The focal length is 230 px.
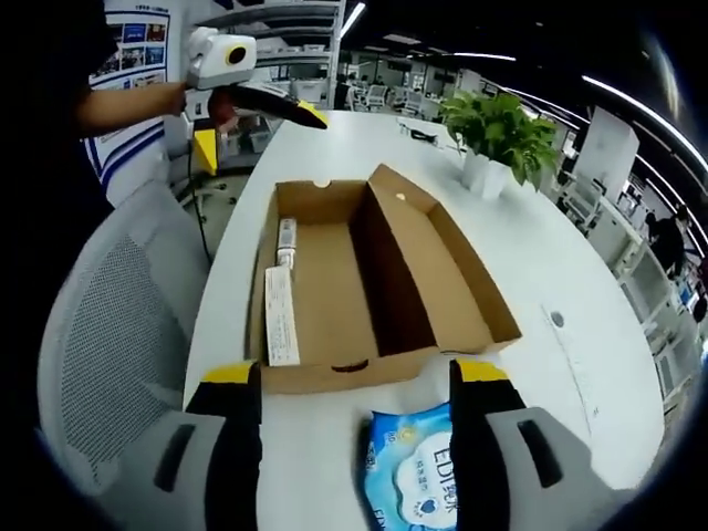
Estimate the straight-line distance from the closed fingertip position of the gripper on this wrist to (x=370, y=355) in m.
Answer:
0.14

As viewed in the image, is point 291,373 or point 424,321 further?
point 424,321

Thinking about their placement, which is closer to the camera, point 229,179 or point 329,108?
point 329,108

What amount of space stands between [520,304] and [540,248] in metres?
0.26

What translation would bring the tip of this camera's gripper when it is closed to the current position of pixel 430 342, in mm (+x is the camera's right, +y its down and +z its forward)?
(56, 15, 62)

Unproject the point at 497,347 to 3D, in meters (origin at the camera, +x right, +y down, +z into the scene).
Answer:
(0.175, 0.106, 0.235)

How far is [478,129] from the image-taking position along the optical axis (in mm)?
497

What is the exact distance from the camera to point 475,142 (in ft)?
1.70

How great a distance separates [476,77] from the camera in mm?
4218

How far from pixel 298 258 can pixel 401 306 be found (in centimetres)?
18.0

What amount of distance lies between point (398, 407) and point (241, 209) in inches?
17.76

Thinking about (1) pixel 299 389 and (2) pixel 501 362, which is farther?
(2) pixel 501 362

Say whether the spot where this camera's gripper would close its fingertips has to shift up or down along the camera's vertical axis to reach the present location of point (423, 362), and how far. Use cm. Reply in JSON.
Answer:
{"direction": "down", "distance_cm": 3.7}

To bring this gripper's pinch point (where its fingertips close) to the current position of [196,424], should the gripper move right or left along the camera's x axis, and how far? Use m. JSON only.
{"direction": "left", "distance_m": 0.064}

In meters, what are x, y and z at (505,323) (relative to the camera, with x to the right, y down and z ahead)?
(0.203, 0.083, 0.261)

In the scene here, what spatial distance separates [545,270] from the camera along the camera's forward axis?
1.339 ft

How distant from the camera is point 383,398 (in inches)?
8.80

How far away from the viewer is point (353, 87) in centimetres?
462.0

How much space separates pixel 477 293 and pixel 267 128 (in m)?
2.60

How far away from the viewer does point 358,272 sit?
34.8cm

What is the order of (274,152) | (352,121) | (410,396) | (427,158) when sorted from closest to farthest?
(410,396)
(274,152)
(427,158)
(352,121)

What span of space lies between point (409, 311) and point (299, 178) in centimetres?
46.1

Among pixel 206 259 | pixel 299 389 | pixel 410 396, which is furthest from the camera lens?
pixel 206 259

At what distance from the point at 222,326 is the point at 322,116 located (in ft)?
0.97

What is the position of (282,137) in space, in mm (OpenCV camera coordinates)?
(-295, -508, 826)

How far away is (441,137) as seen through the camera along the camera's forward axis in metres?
1.11

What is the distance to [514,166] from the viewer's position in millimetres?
472
